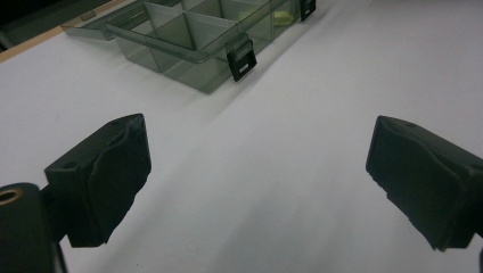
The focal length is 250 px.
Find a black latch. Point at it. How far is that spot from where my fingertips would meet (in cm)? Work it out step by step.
Where the fingertips would meet: pixel (263, 150), depth ≈ 11.2 cm
Black latch: pixel (240, 54), depth ≈ 19.8 cm
Ahead = object depth - fingertip depth = 19.8 - 11.2 = 8.6 cm
Right of the fingertips ≈ -1.0 cm
Down from the fingertips ≈ -7.3 cm
Straight-line distance = √(ahead² + right² + down²) = √(8.6² + (-1.0)² + (-7.3)²) = 11.3 cm
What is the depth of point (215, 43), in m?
0.18
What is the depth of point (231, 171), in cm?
15.4
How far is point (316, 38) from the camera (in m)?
0.25
